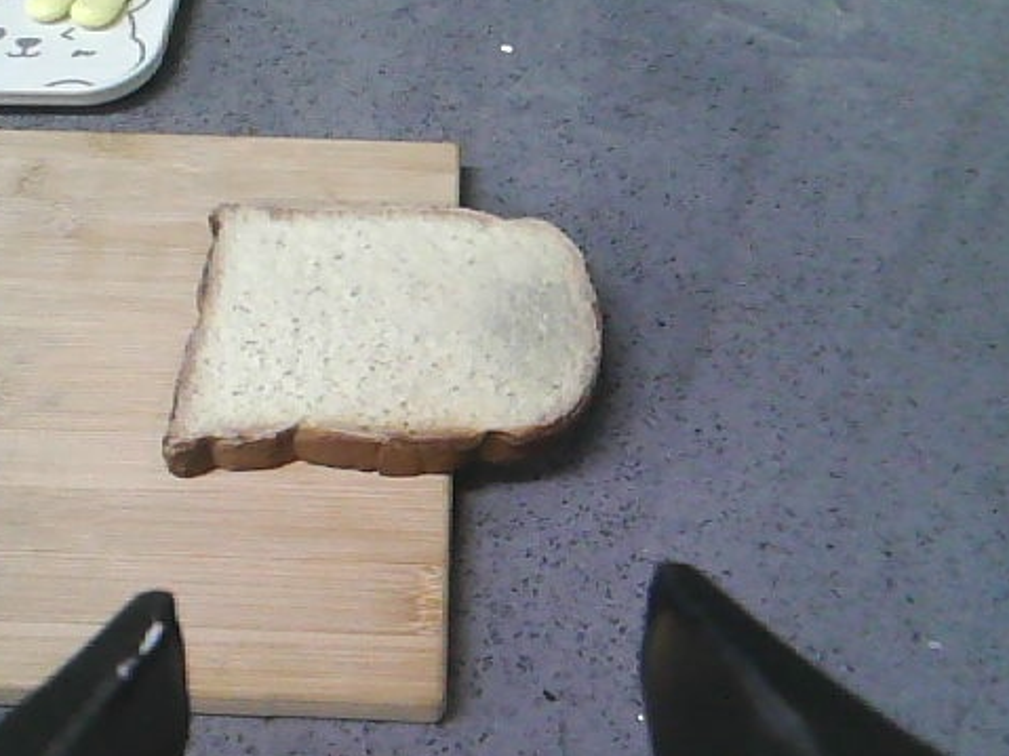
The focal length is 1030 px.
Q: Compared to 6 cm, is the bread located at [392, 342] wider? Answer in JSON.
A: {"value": true}
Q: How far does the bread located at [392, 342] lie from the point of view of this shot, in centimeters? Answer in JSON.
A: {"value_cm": 34.5}
